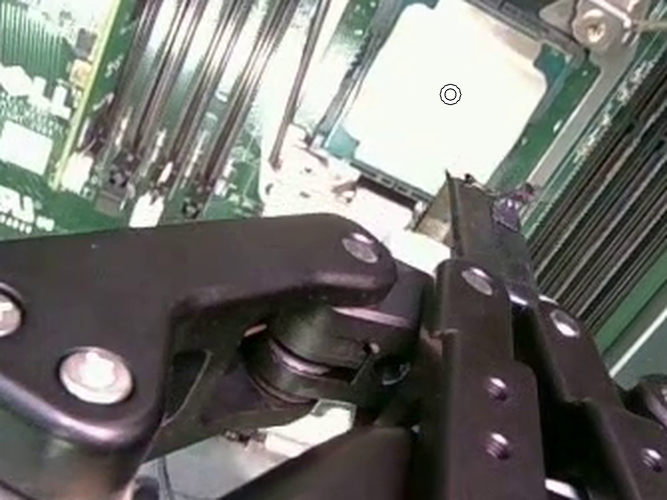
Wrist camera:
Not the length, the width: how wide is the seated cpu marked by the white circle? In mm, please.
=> Approximately 41mm
